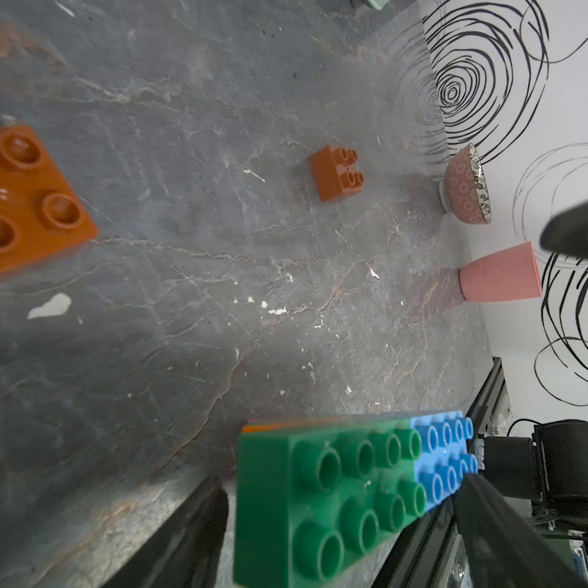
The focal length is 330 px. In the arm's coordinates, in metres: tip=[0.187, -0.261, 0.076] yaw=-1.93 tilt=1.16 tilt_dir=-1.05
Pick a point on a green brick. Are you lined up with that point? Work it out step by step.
Green brick: at (326, 482)
Going straight down, the gripper lands at: (340, 483)
Offset right in the picture ≈ -0.016 m
Offset up in the picture ≈ 0.004 m
Picture right, in the arm's axes = (cos(yaw), sin(yaw)) = (cos(-1.93), sin(-1.93)) = (-0.352, -0.936)
Picture up, in the arm's axes = (-sin(yaw), cos(yaw)) = (0.936, -0.352)
Move = offset right × picture right + offset up × picture up = -0.016 × (-0.352, -0.936) + 0.004 × (0.936, -0.352) = (0.009, 0.014) m
Goal = tip + move = (0.187, -0.261) + (0.009, 0.014) = (0.196, -0.247) m
Length of the move = √(0.009² + 0.014²) = 0.017 m
Lined up (within 0.02 m)? 0.017 < 0.02, so yes
